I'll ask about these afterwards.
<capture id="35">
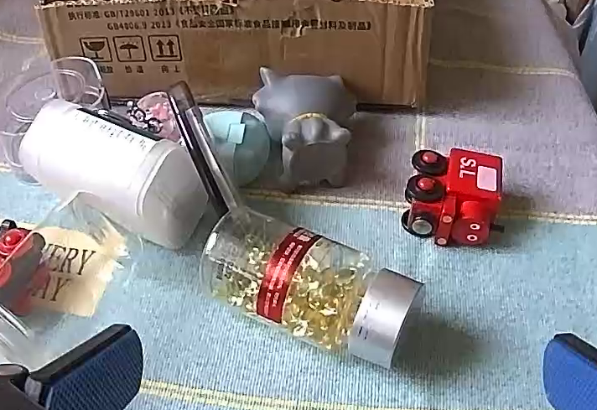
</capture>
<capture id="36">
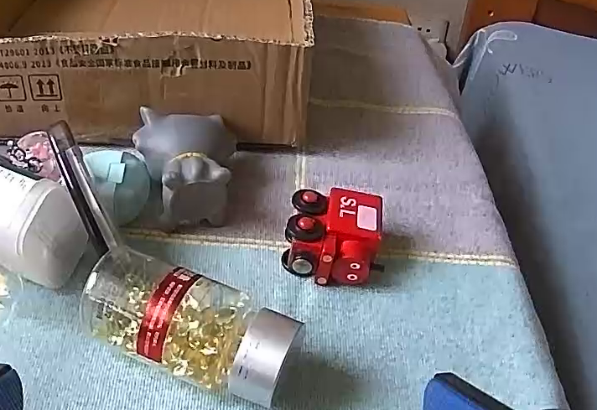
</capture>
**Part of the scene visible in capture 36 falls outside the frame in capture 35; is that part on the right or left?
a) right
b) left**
a)

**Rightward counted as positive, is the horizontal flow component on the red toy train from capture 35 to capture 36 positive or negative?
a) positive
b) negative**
b)

